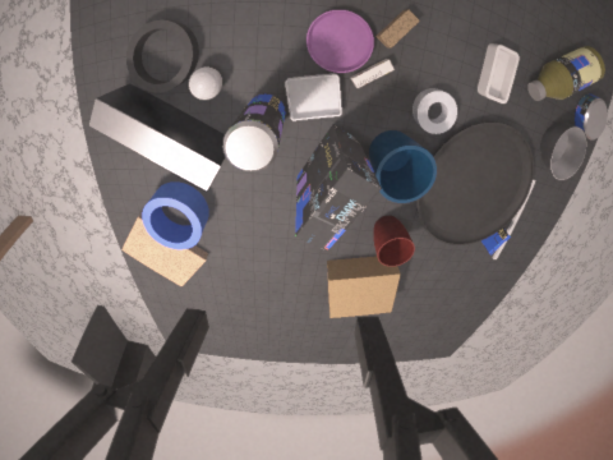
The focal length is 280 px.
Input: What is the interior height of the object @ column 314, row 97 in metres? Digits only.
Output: 0.013
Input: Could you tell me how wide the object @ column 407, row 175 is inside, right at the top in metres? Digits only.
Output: 0.073
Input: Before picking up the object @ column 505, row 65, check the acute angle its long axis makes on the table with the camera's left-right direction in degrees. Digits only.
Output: 83
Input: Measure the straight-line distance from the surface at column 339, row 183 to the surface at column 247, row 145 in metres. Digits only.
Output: 0.094
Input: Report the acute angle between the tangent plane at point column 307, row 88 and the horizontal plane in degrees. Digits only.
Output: 0
